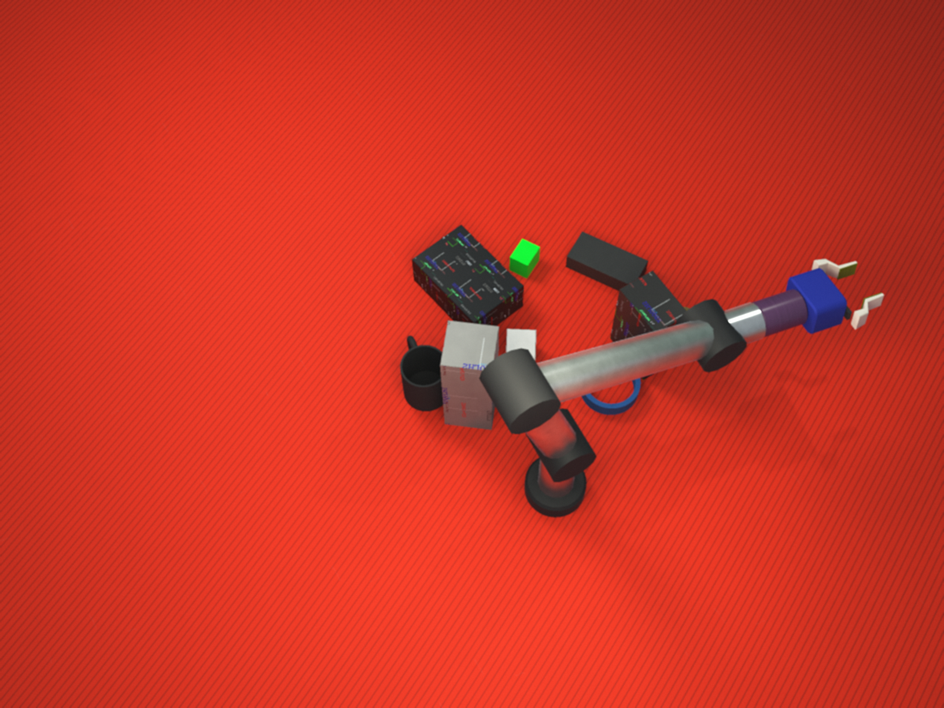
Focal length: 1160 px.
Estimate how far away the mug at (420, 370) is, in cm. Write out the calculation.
Physical size ~ 10.0 cm
Opposite edges: (420, 345), (421, 410)
Size in pixels = sqrt((421 - 420)**2 + (410 - 345)**2) = 65 px
Depth = focal length * physical size / size in pixels = 1160 * 10.0 / 65 = 178.5 cm
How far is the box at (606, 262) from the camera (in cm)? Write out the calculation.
Physical size ~ 6.4 cm
Opposite edges: (598, 281), (614, 246)
Size in pixels = sqrt((614 - 598)**2 + (281 - 246)**2) = 38 px
Depth = focal length * physical size / size in pixels = 1160 * 6.4 / 38 = 195.4 cm
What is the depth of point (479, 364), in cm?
159.8
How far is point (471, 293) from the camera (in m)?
1.807
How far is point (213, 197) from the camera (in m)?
1.976
